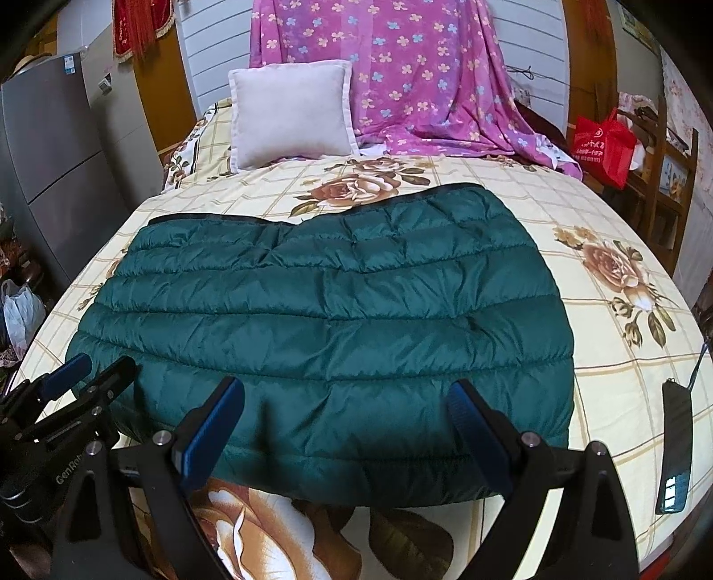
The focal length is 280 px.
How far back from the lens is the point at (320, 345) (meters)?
approx. 0.154m
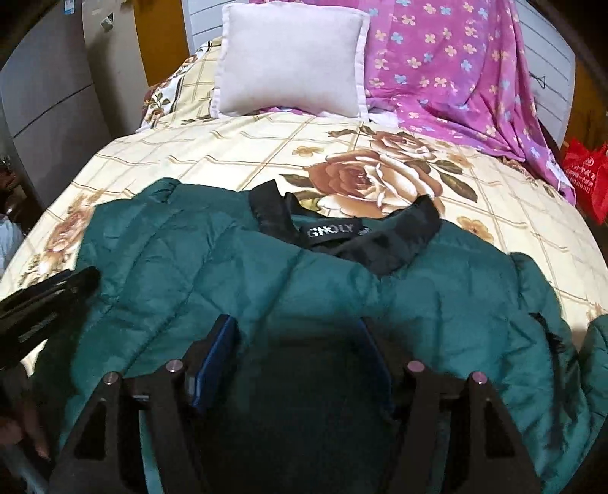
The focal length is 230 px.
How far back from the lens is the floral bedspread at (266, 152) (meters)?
approx. 0.323m
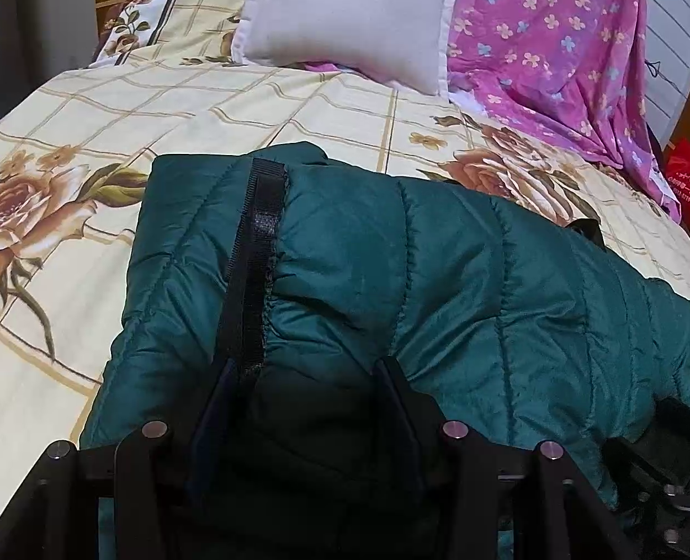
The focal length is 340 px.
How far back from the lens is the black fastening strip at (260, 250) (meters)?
approx. 0.116m
